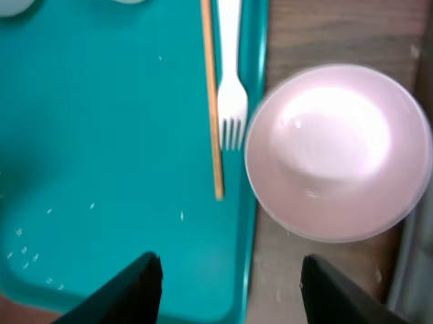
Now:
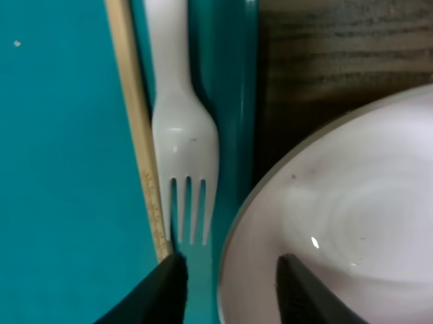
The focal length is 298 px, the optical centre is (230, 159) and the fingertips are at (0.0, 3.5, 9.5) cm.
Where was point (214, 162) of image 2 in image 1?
[245, 111]
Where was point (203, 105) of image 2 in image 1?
[241, 84]
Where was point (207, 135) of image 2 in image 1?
[242, 98]
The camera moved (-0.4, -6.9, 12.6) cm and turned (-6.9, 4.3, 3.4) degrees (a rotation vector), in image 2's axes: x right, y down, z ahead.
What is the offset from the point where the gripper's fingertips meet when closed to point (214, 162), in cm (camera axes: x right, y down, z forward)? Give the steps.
Match in image 1: (245, 111)
Lens distortion: small
With the camera's turn undone = (245, 111) rotated by (6.9, -4.3, -3.4) degrees = (219, 73)
Shift in y = 73 - 162 = -89 px
Pixels from centre = 73 - 159 = -86 px
Depth = (focal length * move down - pixels from centre * move ahead) / shift = (298 * (-6.9) - (-86) * 12.6) / (-89) = (-2056.2 - (-1083.6)) / (-89) = -972.6 / (-89) = 10.9 cm
Right of the camera = (x - centre x) * depth / focal length = (214 - 230) * 10.9 / 298 = -0.6 cm
Down from the camera = (y - centre y) * depth / focal length = (162 - 159) * 10.9 / 298 = 0.1 cm
From the fingertips = (right, down, depth) - fingertips = (-0.6, 0.1, 10.9) - (0.0, 3.5, 9.5) = (-0.6, -3.4, 1.4) cm
Would closing now pinch that exact spot? no
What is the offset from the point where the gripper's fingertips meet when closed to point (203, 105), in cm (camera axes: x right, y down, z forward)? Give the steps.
Match in image 1: (241, 84)
Lens distortion: small
With the camera's turn undone = (241, 84) rotated by (6.9, -4.3, -3.4) degrees = (213, 45)
Shift in y = 45 - 105 = -60 px
Pixels from centre = 45 - 159 = -114 px
Depth = (focal length * move down - pixels from centre * move ahead) / shift = (298 * (-6.9) - (-114) * 12.6) / (-60) = (-2056.2 - (-1436.4)) / (-60) = -619.8 / (-60) = 10.3 cm
Right of the camera = (x - centre x) * depth / focal length = (203 - 230) * 10.3 / 298 = -0.9 cm
Down from the camera = (y - centre y) * depth / focal length = (105 - 159) * 10.3 / 298 = -1.9 cm
From the fingertips = (right, down, depth) - fingertips = (-0.9, -1.9, 10.3) - (0.0, 3.5, 9.5) = (-0.9, -5.4, 0.8) cm
Would closing now pinch that exact spot? no
